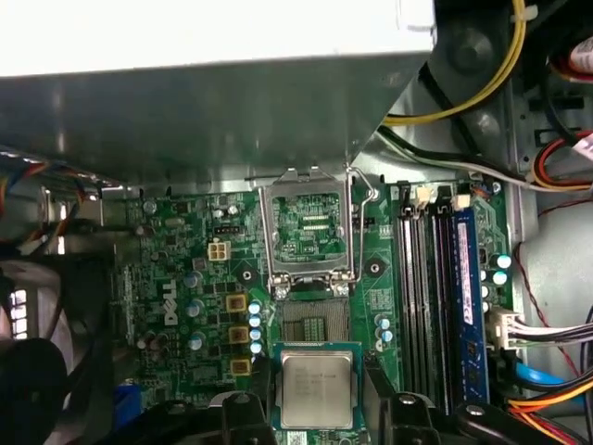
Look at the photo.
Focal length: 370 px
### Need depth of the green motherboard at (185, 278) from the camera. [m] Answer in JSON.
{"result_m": 0.217}

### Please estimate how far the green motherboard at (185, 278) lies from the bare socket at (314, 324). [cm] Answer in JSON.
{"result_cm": 8.1}

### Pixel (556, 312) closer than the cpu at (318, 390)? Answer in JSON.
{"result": false}

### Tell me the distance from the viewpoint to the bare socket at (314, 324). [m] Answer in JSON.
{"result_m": 0.214}

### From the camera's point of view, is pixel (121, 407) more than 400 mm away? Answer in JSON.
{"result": false}

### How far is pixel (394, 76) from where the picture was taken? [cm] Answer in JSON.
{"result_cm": 8.9}

